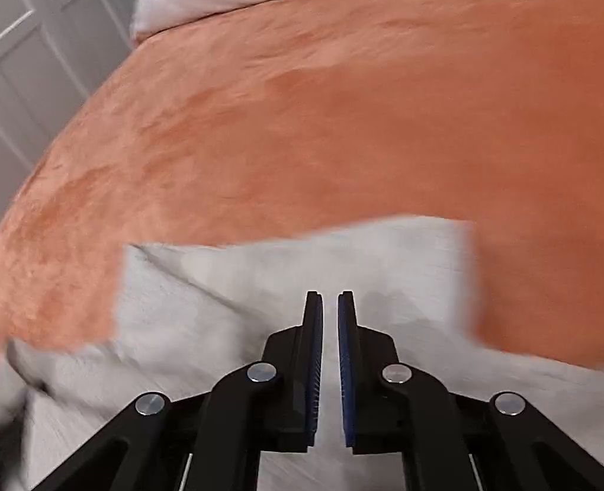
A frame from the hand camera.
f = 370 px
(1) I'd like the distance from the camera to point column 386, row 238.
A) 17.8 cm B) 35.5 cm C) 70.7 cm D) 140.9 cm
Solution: A) 17.8 cm
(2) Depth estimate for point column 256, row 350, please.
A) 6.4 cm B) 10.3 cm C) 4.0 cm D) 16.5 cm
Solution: D) 16.5 cm
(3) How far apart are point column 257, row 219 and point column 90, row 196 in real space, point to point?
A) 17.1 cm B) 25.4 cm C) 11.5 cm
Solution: B) 25.4 cm
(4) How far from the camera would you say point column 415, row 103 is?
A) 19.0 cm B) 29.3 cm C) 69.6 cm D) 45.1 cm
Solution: B) 29.3 cm
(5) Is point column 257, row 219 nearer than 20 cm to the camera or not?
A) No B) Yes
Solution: A) No
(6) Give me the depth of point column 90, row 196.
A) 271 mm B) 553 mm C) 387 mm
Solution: C) 387 mm
